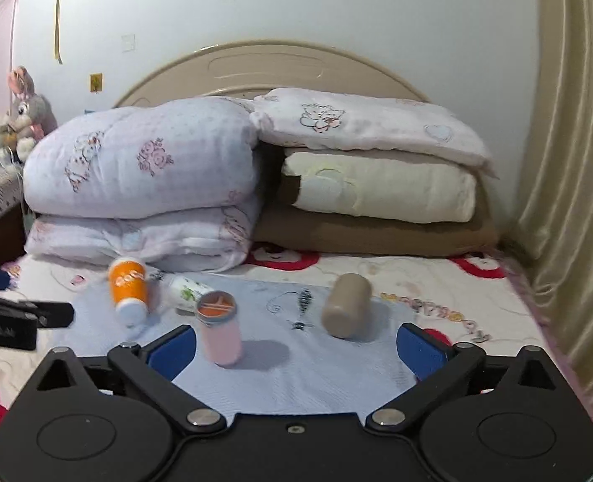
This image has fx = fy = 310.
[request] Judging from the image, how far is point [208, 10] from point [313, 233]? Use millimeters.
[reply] Roughly 934 mm.
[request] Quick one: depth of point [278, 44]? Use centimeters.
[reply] Roughly 91 cm.
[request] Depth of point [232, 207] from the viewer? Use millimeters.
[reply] Roughly 725 mm.
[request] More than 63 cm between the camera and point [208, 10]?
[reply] Yep.
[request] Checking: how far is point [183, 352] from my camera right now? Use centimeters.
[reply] Roughly 11 cm.
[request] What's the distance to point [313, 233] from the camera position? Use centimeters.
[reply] Roughly 76 cm.
